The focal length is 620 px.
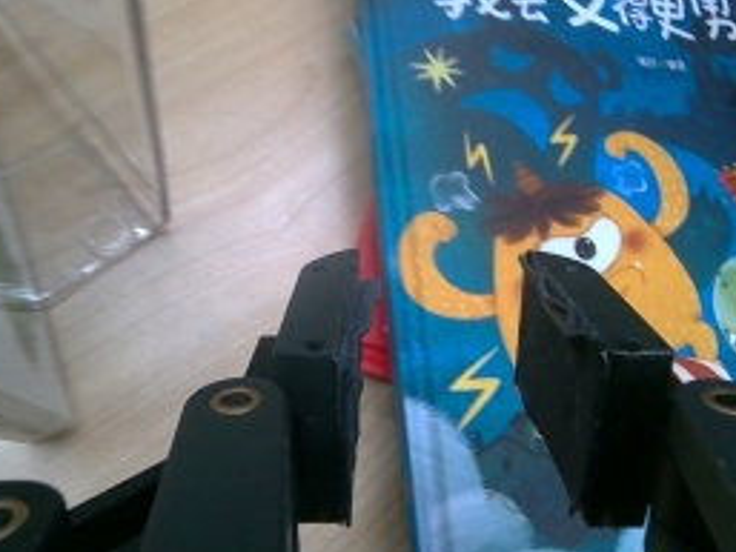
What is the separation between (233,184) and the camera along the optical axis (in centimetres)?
22.5

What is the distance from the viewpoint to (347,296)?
0.316ft

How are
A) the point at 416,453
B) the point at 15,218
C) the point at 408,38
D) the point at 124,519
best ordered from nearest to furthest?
1. the point at 124,519
2. the point at 416,453
3. the point at 15,218
4. the point at 408,38

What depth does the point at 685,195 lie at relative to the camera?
0.771 ft

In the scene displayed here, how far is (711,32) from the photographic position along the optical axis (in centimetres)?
26.4

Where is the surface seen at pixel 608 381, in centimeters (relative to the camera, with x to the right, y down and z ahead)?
(2.9, 1.3, 7.5)

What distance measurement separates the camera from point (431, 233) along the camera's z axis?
20.5 cm

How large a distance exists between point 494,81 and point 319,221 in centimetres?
8.2

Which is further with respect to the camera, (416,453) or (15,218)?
(15,218)

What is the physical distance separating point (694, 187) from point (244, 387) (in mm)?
218

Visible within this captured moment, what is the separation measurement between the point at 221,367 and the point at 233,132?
0.284 ft

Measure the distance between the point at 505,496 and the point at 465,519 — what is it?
15 millimetres

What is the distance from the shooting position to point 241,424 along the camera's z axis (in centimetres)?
7.1

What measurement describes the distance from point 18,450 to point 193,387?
0.175ft

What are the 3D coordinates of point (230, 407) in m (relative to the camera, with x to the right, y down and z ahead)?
(-0.017, 0.016, 0.077)

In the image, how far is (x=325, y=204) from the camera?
0.231 m

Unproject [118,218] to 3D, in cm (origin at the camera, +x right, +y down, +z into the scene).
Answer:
(-8.4, -1.9, 21.2)

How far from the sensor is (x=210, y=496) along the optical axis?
0.060 metres

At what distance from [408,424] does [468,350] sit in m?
0.031

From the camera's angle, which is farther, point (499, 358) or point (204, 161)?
point (204, 161)

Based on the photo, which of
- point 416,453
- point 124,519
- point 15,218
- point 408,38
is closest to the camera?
point 124,519

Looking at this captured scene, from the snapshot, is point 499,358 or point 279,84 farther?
point 279,84

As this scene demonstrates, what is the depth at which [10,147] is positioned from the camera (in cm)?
21.1
